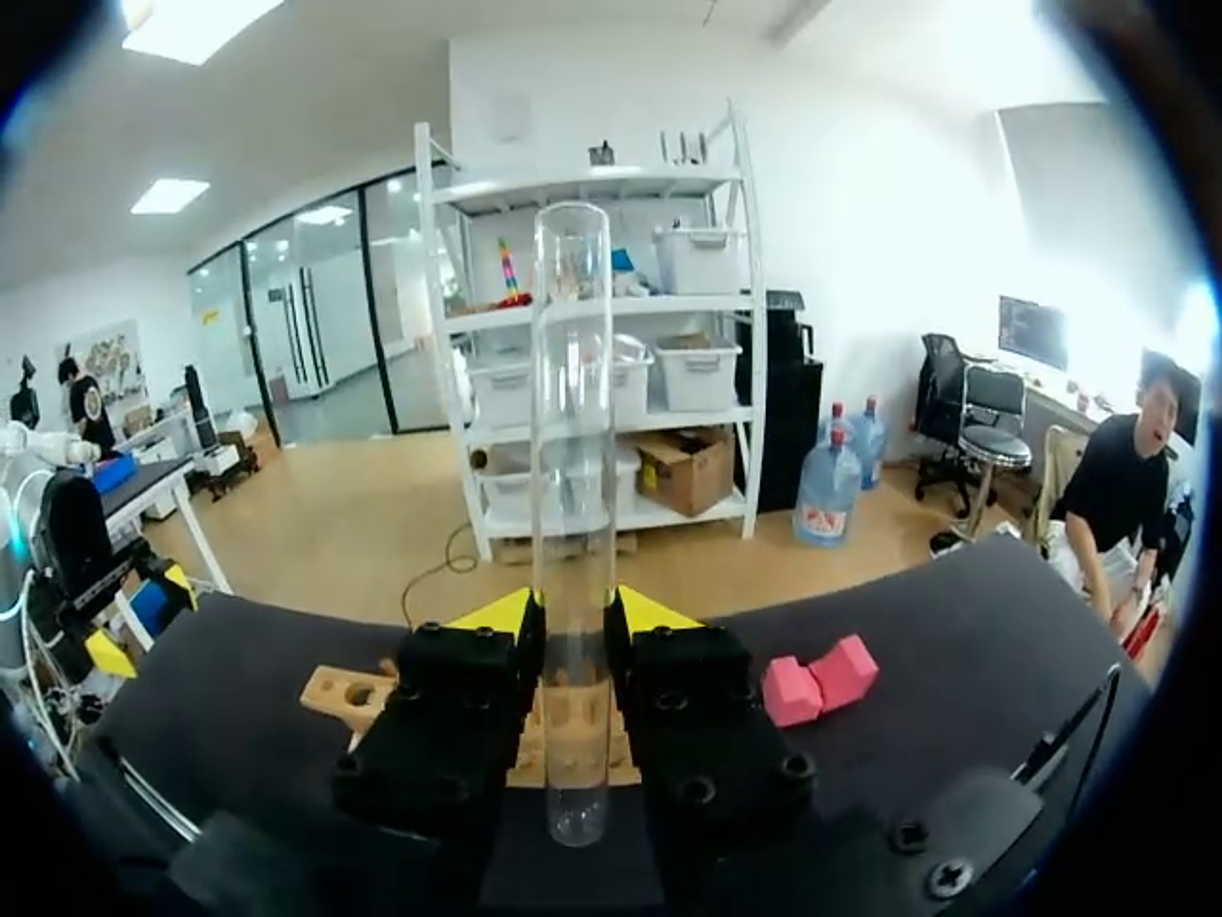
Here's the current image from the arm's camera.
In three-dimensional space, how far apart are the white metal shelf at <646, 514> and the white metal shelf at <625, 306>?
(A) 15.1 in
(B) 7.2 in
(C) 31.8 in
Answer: (C)
